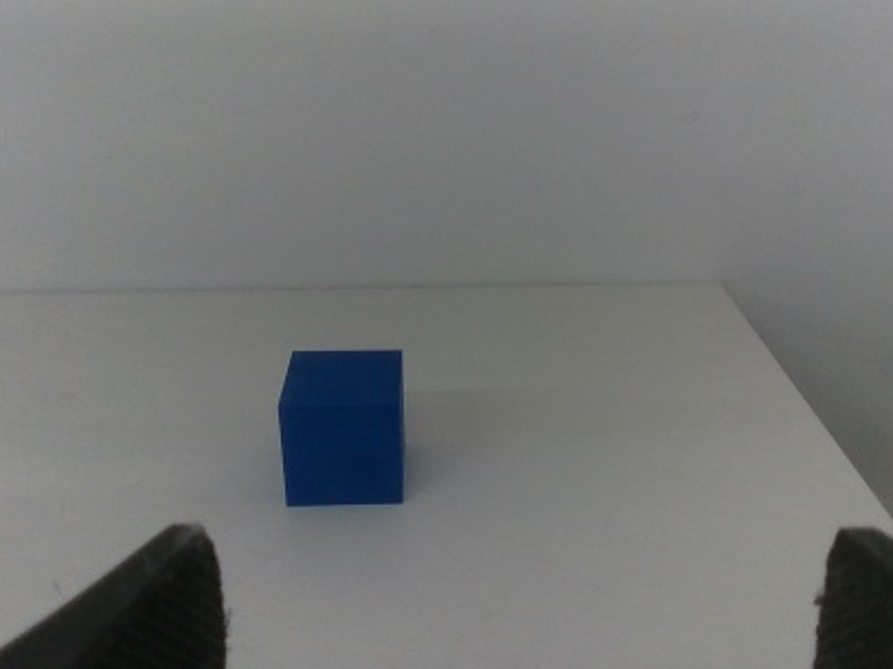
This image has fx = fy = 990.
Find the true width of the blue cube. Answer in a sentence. The blue cube has a width of 49 millimetres.
